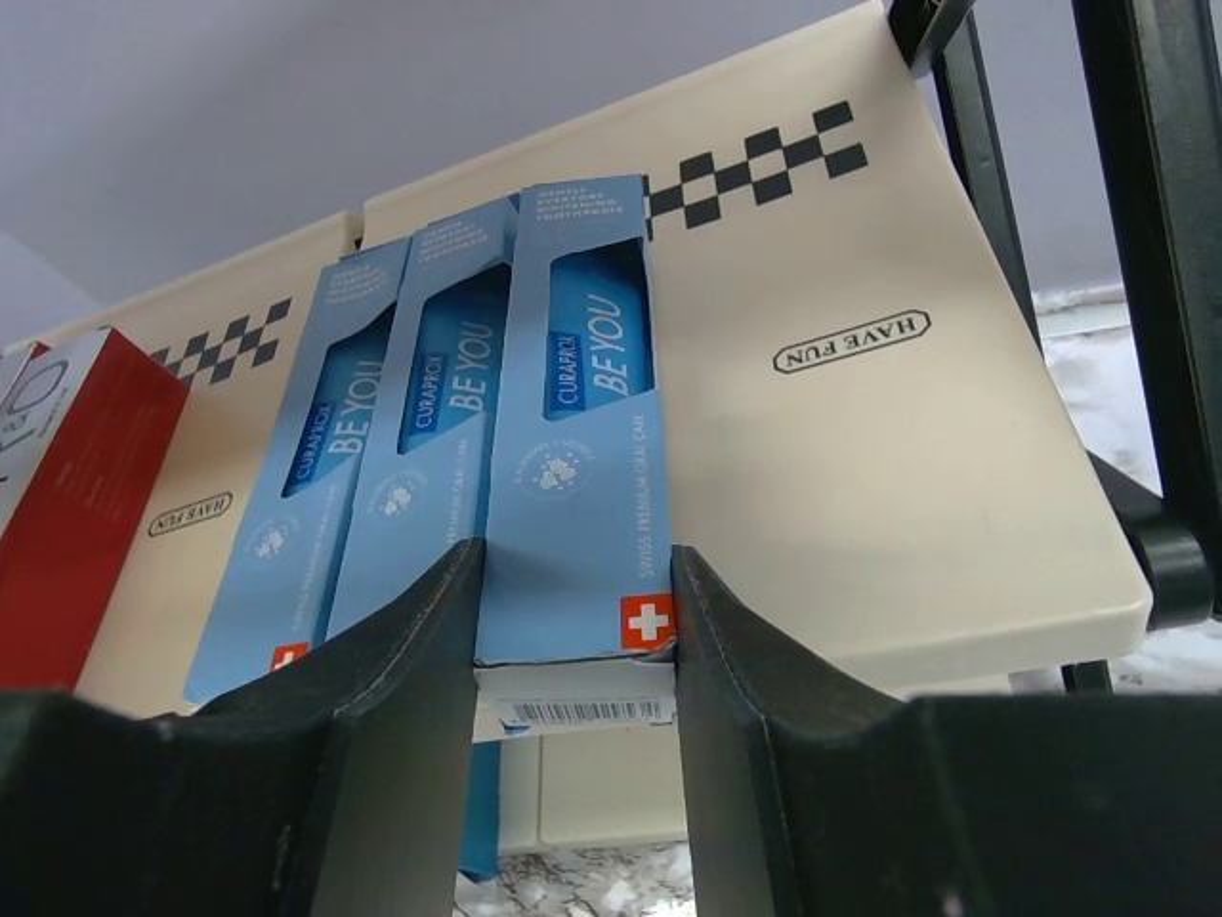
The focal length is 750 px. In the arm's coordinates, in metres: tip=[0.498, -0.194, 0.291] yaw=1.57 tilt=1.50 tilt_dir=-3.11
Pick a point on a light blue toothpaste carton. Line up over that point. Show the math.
Light blue toothpaste carton: pixel (422, 486)
Going straight down, the gripper lands at: (584, 561)
Offset right in the picture ≈ -0.046 m
Offset up in the picture ≈ 0.032 m
Picture right, in the arm's axes = (cos(yaw), sin(yaw)) = (cos(1.57), sin(1.57)) = (0.001, 1.000)
Picture up, in the arm's axes = (-sin(yaw), cos(yaw)) = (-1.000, 0.001)
Move = offset right * picture right + offset up * picture up = -0.046 * (0.001, 1.000) + 0.032 * (-1.000, 0.001) = (-0.032, -0.046) m
Goal = tip + move = (0.498, -0.194) + (-0.032, -0.046) = (0.466, -0.240) m
Length of the move = sqrt((-0.032)^2 + (-0.046)^2) = 0.056 m
Lined up already (within 0.02 m)? 0.056 >= 0.02, so no
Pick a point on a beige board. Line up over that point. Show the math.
Beige board: pixel (898, 497)
Going straight down, the gripper lands at: (584, 561)
Offset right in the picture ≈ 0.063 m
Offset up in the picture ≈ 0.022 m
Picture right, in the arm's axes = (cos(yaw), sin(yaw)) = (cos(1.57), sin(1.57)) = (0.001, 1.000)
Picture up, in the arm's axes = (-sin(yaw), cos(yaw)) = (-1.000, 0.001)
Move = offset right * picture right + offset up * picture up = 0.063 * (0.001, 1.000) + 0.022 * (-1.000, 0.001) = (-0.022, 0.063) m
Goal = tip + move = (0.498, -0.194) + (-0.022, 0.063) = (0.476, -0.131) m
Length of the move = sqrt((-0.022)^2 + 0.063^2) = 0.067 m
Lined up already (within 0.02 m)? 0.067 >= 0.02, so no
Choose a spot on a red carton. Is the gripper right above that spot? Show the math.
Red carton: pixel (90, 409)
Going straight down, the gripper lands at: (584, 561)
Offset right in the picture ≈ -0.205 m
Offset up in the picture ≈ 0.106 m
Picture right, in the arm's axes = (cos(yaw), sin(yaw)) = (cos(1.57), sin(1.57)) = (0.001, 1.000)
Picture up, in the arm's axes = (-sin(yaw), cos(yaw)) = (-1.000, 0.001)
Move = offset right * picture right + offset up * picture up = -0.205 * (0.001, 1.000) + 0.106 * (-1.000, 0.001) = (-0.106, -0.205) m
Goal = tip + move = (0.498, -0.194) + (-0.106, -0.205) = (0.392, -0.399) m
Length of the move = sqrt((-0.106)^2 + (-0.205)^2) = 0.231 m
Lined up (within 0.02 m)? 0.231 >= 0.02, so no
